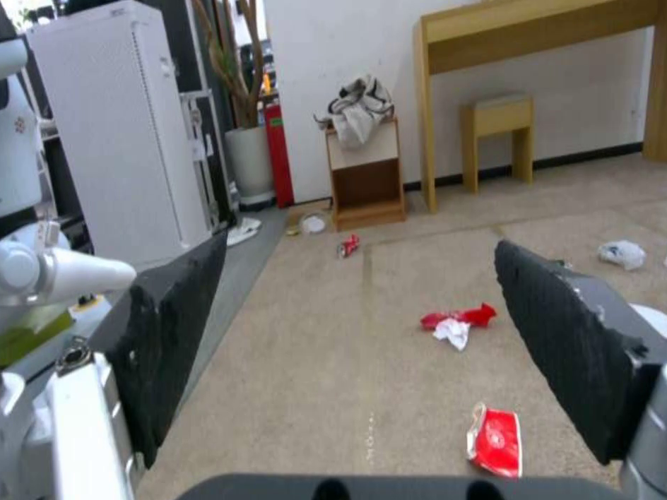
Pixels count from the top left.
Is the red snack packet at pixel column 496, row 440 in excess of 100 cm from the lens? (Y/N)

N

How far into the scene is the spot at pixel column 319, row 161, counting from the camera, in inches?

The camera is 95.3 in from the spot at pixel column 319, row 161.

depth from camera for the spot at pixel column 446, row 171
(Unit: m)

Close to 2.340 m.

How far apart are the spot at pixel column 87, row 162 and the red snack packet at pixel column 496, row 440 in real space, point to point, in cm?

About 196.5 cm apart.

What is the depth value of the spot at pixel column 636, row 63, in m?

I'd estimate 2.068 m.

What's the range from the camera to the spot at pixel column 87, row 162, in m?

1.716 m.

